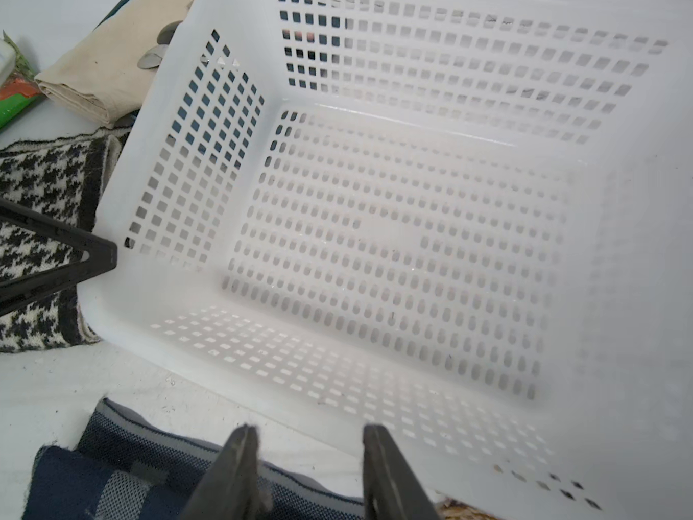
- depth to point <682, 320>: 195 millimeters
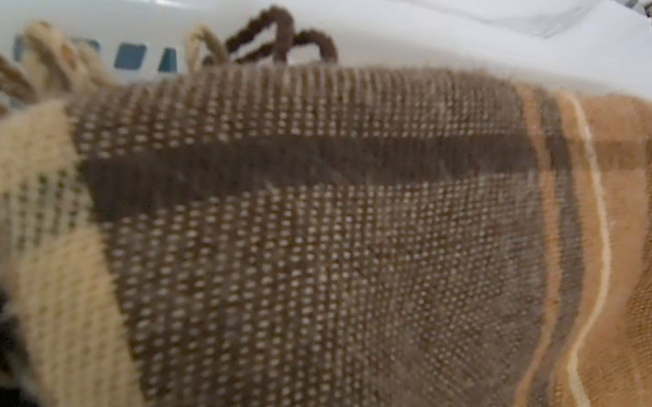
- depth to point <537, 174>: 137 millimeters
